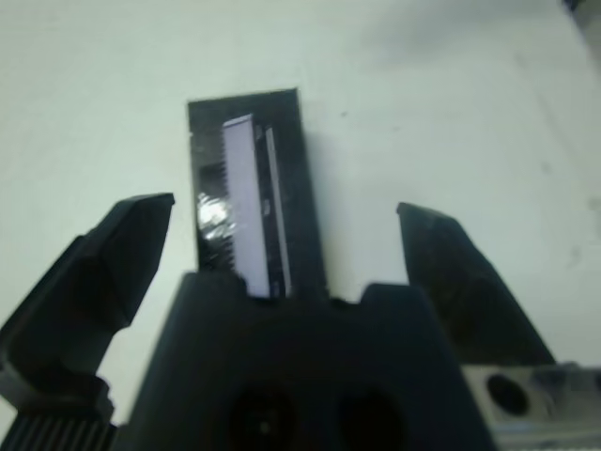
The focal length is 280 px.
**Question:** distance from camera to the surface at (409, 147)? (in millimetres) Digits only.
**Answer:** 162

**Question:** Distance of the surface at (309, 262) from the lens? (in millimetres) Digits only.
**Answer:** 124

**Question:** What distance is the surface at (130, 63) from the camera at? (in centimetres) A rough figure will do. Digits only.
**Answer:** 19

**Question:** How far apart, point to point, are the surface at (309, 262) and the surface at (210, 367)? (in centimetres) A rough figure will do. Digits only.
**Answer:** 8

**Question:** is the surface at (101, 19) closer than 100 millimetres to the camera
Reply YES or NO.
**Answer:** NO

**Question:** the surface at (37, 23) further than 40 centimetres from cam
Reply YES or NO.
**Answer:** NO

